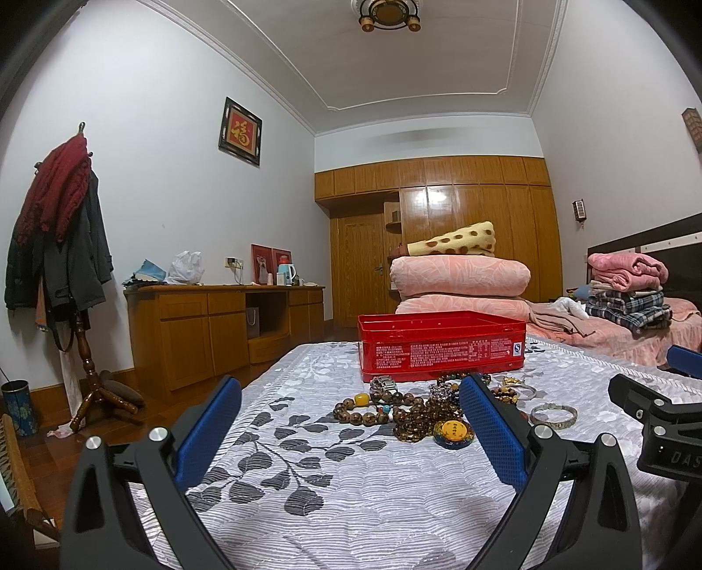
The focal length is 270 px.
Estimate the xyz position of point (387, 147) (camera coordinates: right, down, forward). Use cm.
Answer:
(54.4, -225.6, 357.1)

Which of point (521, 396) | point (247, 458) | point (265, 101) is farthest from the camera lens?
point (265, 101)

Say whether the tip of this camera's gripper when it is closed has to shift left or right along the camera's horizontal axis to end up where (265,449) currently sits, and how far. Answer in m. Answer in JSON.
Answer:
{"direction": "left", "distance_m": 0.064}

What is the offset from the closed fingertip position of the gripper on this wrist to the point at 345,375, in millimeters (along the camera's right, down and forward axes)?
(-8, 73, 235)

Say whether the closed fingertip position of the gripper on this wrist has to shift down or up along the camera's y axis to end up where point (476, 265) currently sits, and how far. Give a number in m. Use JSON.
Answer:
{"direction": "up", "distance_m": 0.177}

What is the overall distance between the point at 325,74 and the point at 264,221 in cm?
204.7

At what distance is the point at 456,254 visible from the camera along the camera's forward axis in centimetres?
117.0

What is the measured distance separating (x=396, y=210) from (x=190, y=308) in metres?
3.13

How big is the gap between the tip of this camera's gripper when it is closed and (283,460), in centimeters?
9.6

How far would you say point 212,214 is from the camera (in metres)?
2.09

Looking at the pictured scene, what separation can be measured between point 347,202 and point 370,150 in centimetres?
91.9

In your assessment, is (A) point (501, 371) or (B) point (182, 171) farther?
(B) point (182, 171)

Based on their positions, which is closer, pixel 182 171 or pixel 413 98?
pixel 182 171

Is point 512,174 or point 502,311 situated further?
point 512,174

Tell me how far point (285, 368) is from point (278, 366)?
0.02 m

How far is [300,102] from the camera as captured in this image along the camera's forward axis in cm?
301.8

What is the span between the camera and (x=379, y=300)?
4.15m

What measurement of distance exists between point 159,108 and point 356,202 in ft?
10.34

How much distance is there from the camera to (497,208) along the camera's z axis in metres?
3.11

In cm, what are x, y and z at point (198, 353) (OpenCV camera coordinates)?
(-94.7, 34.1, 146.0)

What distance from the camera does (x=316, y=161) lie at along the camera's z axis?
154.76 inches

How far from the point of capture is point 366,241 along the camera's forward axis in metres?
4.21

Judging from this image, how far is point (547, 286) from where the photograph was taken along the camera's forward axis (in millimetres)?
2920

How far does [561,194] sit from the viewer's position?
257.6 cm

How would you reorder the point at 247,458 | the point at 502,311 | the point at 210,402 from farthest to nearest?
the point at 502,311 > the point at 247,458 > the point at 210,402

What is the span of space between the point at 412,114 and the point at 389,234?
6.494 feet

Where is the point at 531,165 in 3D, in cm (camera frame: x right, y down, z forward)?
(259.0, -191.4, 288.8)
